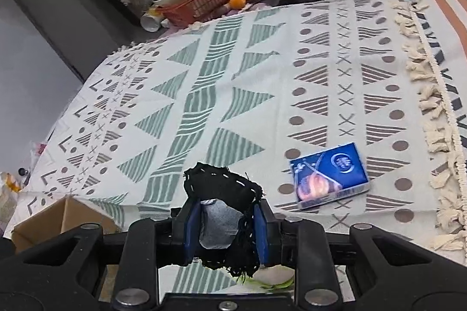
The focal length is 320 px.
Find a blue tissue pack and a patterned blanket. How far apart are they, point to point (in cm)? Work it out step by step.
Blue tissue pack: at (330, 174), depth ≈ 29.8 cm
Patterned blanket: at (240, 84), depth ≈ 47.1 cm
Gap across the image ≈ 13.5 cm
Depth gap = 47.1 - 29.8 = 17.3 cm
Distance = √(gap across the image² + depth gap²) = √(13.5² + 17.3²) = 21.9 cm
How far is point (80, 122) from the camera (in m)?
0.639
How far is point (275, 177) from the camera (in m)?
0.349
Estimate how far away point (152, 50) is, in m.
0.680
